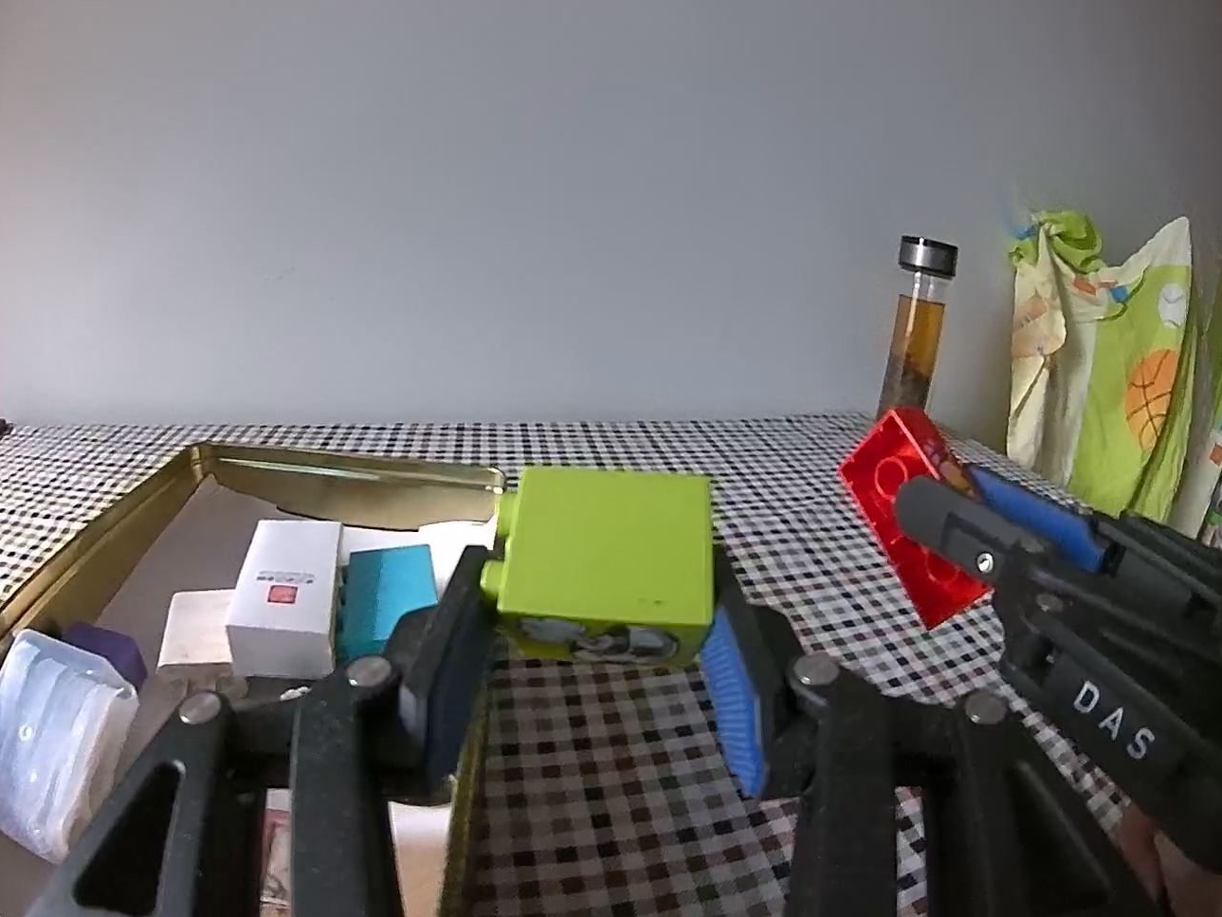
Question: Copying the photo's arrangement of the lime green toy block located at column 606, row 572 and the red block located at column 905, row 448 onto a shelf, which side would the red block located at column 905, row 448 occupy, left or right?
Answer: right

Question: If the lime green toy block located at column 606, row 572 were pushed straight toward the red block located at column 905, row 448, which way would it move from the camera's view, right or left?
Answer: right

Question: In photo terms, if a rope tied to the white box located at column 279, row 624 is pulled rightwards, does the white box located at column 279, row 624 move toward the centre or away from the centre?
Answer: toward the centre

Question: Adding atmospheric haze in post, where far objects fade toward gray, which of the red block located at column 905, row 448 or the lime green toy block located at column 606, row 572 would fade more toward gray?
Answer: the red block

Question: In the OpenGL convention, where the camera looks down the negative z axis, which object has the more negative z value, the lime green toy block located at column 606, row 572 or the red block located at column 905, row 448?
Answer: the red block

